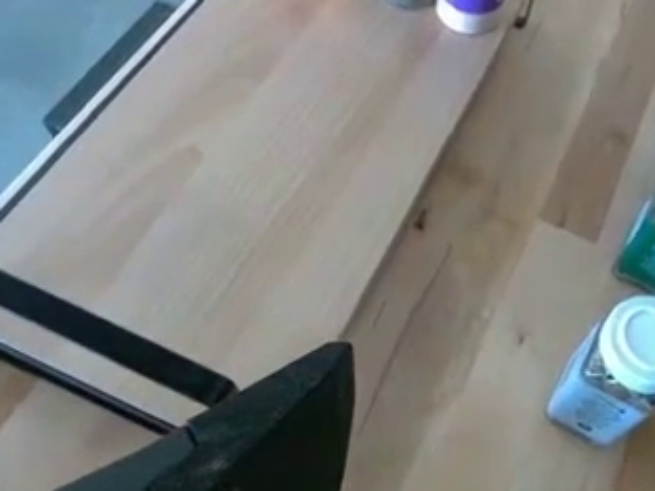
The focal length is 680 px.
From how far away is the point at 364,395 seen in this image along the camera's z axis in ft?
1.31

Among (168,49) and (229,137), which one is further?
(168,49)

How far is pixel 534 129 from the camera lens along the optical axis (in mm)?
490

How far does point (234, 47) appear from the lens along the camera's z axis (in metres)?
0.47

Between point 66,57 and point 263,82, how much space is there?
128.7cm

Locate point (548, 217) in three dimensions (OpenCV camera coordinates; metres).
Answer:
(0.153, -0.020, 0.453)

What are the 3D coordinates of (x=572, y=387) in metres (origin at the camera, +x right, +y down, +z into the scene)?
(0.129, 0.075, 0.342)

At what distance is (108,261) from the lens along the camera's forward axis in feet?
1.30

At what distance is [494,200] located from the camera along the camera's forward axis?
461mm

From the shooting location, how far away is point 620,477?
0.37 m

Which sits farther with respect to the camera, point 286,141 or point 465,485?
point 286,141

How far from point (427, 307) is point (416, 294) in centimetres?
1.1

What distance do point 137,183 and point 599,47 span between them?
1.212ft

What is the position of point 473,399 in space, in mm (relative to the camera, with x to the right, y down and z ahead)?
(86, 91, 394)

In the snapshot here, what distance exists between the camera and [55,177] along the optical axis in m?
0.42

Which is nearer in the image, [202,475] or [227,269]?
[202,475]

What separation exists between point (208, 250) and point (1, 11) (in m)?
1.51

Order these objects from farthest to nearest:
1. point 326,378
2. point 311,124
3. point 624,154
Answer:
1. point 624,154
2. point 311,124
3. point 326,378

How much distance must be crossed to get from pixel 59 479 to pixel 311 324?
0.505ft

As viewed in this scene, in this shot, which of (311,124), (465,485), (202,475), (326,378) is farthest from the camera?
(311,124)

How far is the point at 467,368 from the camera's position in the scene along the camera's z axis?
40.4 cm

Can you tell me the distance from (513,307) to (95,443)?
25.1 cm

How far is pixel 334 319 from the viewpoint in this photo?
0.37 m
